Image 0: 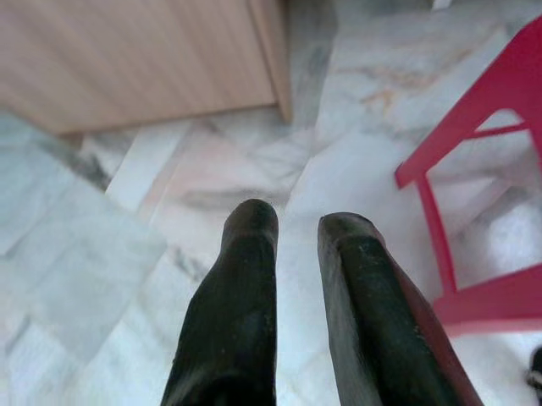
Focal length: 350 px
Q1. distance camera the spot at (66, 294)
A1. around 79.4 cm

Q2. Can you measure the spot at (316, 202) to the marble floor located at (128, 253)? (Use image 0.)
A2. around 44.3 cm

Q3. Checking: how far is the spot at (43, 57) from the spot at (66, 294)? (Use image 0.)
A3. around 51.9 cm

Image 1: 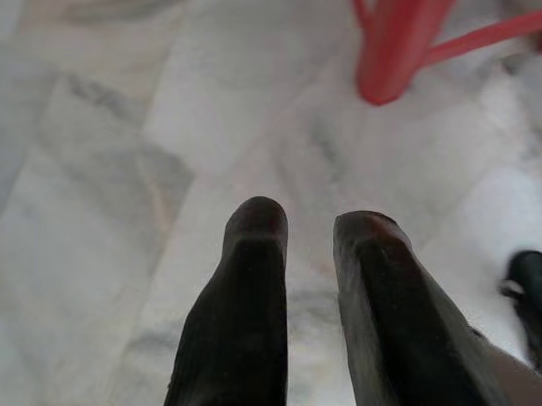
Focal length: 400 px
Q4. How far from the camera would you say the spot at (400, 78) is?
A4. around 54.5 cm

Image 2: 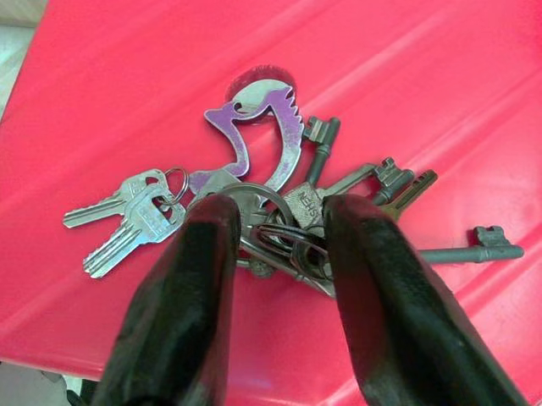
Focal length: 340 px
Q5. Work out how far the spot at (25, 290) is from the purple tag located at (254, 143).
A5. around 11.6 cm

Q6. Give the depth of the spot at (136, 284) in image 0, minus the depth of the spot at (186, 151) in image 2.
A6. 60.9 cm

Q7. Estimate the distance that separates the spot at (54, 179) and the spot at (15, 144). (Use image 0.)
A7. around 18.2 cm

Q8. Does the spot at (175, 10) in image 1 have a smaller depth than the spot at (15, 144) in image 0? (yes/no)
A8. yes

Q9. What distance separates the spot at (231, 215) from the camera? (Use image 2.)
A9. around 9.5 cm

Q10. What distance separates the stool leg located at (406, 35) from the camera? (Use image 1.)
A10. around 44.1 cm

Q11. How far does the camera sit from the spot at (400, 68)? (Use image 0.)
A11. around 79.6 cm

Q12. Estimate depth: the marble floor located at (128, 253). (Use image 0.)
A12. around 78.8 cm

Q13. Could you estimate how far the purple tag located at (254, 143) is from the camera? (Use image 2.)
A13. around 15.0 cm

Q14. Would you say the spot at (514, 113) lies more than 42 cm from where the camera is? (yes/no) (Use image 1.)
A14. yes

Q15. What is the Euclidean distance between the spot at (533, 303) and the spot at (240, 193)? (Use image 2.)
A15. around 11.6 cm

